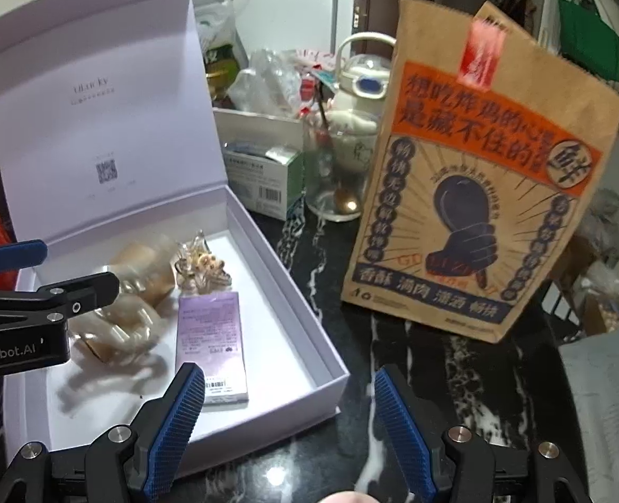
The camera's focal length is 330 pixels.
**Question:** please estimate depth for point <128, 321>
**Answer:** As far as I can tell, point <128, 321> is 208mm from the camera.

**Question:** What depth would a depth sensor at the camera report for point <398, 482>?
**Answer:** In this image, the depth of point <398, 482> is roughly 169mm.

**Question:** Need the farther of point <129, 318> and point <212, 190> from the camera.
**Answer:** Given point <129, 318> and point <212, 190>, the farther one from the lens is point <212, 190>.

